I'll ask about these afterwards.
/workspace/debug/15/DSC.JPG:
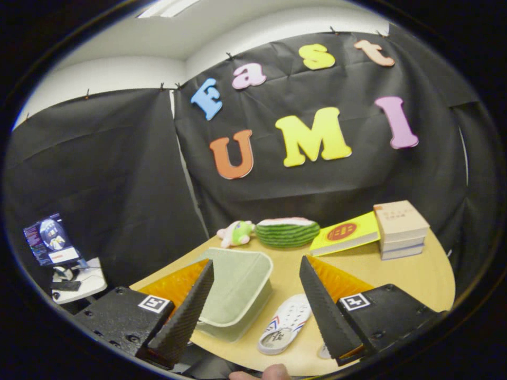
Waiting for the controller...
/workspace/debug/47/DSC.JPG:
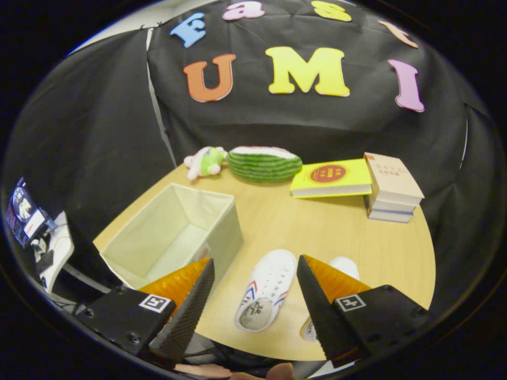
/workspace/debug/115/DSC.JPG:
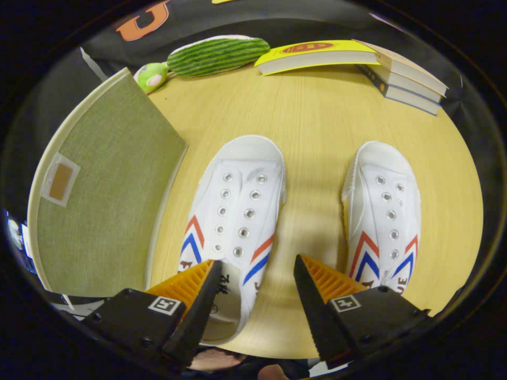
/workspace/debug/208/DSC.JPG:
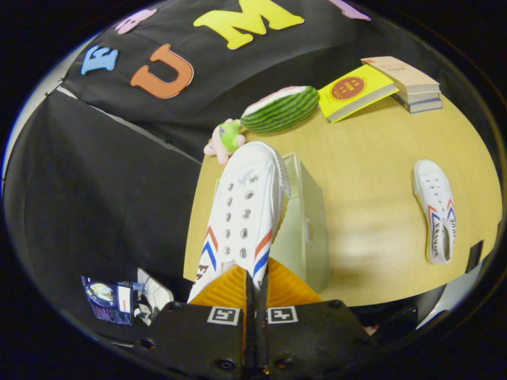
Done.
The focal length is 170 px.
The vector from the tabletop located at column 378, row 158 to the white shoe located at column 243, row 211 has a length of 15.4 inches.
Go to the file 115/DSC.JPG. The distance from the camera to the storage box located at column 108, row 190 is 5.1 inches.
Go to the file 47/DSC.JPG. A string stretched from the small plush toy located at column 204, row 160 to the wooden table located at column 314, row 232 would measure 20.7 inches.
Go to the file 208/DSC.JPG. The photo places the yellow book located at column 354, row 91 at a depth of 14.5 inches.
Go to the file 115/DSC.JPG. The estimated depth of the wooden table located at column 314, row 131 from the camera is 8.9 inches.
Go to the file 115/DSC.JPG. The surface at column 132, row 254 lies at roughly 6.4 inches from the camera.
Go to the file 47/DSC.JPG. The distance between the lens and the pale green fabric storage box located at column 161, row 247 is 16.1 inches.
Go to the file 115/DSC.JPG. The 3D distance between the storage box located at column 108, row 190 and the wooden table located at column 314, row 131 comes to 10.7 inches.
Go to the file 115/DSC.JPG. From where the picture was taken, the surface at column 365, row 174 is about 5.3 inches away.
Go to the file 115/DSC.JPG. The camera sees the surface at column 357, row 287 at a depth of 3.0 inches.
